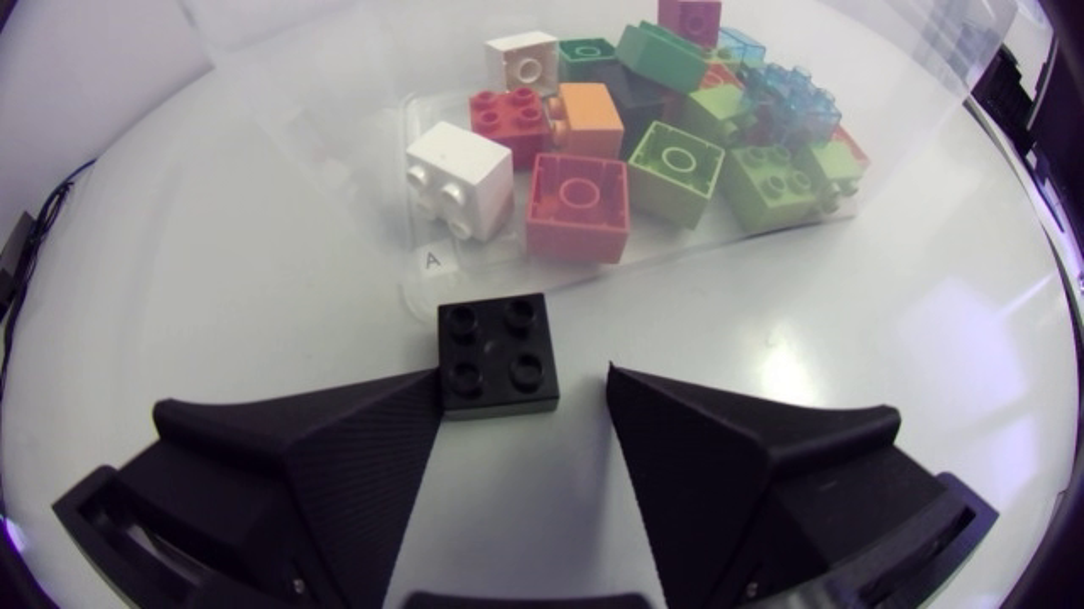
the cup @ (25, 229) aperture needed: Not in the image.
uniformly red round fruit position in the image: Not visible.
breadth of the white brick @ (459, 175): 0.039 m.
